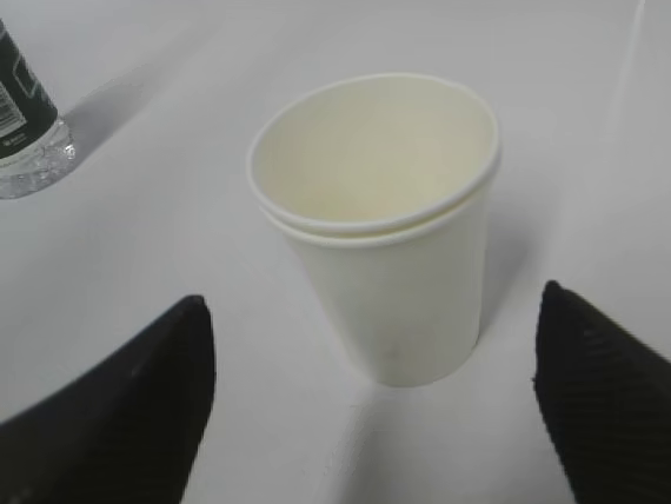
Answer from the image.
Is the cup supposed to come closer to the camera or go farther from the camera to get to the bottle? -> Farther.
Which way along the image's horizontal axis does the bottle need to go to meet the cup? Reply with left or right. -> Right.
Assess: is the cup too wide for a finger spread of 30 mm? -> Yes.
